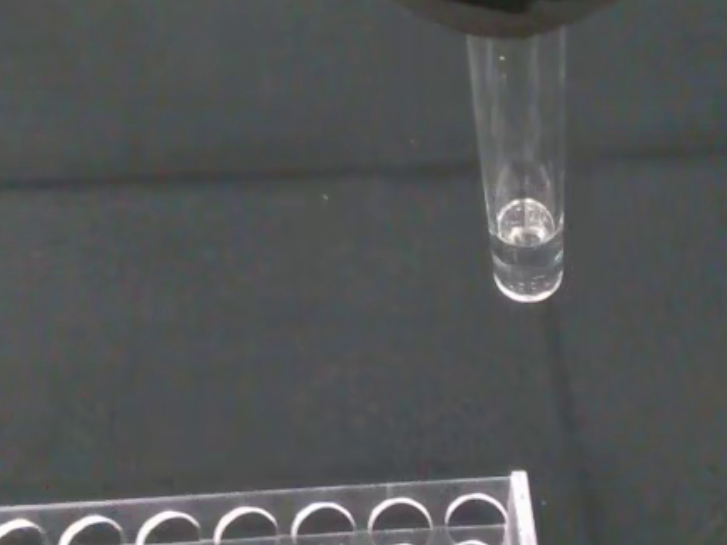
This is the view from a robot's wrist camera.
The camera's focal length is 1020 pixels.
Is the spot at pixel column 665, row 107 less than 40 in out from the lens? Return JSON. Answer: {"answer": true}
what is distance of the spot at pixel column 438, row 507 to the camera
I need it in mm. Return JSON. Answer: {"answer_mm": 394}
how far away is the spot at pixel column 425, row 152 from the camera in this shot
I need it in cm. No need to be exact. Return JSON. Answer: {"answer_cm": 52}
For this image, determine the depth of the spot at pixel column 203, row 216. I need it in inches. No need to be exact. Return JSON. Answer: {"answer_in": 20}
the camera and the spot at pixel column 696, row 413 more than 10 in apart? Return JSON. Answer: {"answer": true}
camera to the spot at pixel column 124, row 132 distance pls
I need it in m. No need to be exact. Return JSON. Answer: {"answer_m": 0.54}
